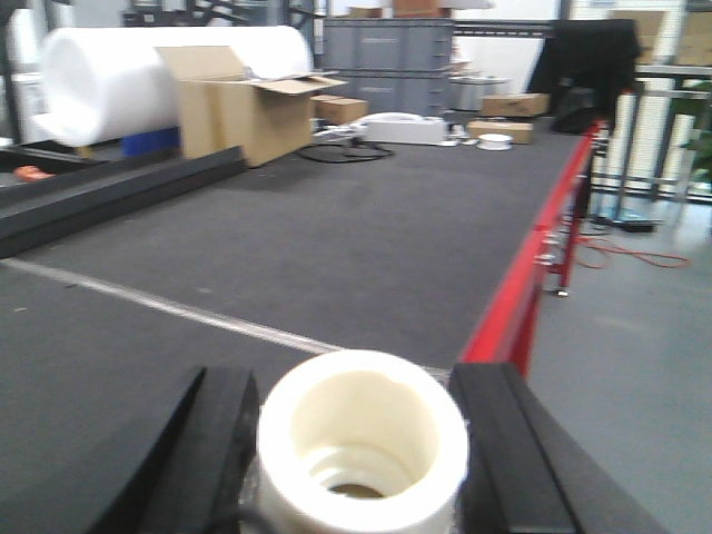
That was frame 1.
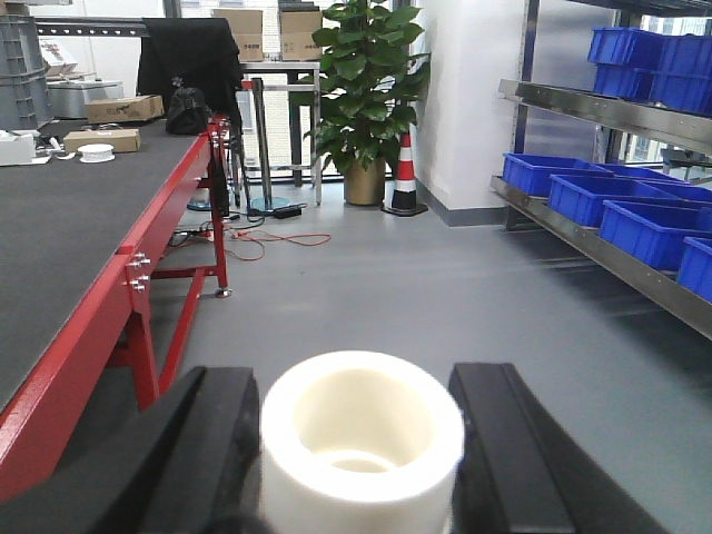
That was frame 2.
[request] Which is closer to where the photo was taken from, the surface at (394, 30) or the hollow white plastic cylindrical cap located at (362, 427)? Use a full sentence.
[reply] Pretty sure it's the hollow white plastic cylindrical cap located at (362, 427).
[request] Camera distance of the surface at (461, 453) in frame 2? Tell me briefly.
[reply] Somewhere near 0.3 ft.
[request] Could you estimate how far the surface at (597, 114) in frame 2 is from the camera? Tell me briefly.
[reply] Close to 7.2 ft.
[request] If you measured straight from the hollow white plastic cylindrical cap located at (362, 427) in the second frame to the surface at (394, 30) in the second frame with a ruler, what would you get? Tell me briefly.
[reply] Close to 10.9 ft.
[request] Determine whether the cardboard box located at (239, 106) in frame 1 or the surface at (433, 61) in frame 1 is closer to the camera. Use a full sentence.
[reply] The cardboard box located at (239, 106) in frame 1 is nearer the lens.
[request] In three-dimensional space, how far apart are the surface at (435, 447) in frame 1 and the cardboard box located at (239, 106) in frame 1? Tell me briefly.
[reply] It's about 5.2 ft.
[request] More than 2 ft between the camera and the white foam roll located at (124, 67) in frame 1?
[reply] Yes
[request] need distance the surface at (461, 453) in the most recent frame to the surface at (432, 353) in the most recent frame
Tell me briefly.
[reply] Around 6.6 ft.
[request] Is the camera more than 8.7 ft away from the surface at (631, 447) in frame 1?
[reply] No
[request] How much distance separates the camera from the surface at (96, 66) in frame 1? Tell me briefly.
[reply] Its depth is about 5.1 ft.
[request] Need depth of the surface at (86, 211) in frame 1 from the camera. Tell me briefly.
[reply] It's roughly 3.8 ft from the lens.
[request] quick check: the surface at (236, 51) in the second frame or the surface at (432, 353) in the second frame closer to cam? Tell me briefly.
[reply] The surface at (432, 353) in the second frame is closer.
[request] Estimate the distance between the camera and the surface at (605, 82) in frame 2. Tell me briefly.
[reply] The surface at (605, 82) in frame 2 sits about 8.9 ft away.
